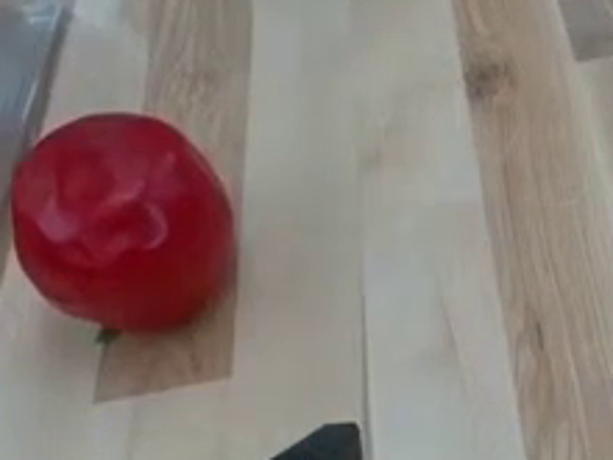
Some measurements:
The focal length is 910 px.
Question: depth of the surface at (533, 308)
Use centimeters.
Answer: Close to 27.6 centimeters.

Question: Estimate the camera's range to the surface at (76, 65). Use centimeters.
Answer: It's 44.9 centimeters away.

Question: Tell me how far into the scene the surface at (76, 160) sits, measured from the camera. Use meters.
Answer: 0.296 meters from the camera.

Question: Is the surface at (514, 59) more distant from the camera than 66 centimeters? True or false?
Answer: false

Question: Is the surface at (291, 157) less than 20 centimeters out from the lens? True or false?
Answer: false

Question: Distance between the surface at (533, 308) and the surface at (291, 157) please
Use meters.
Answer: roughly 0.123 meters

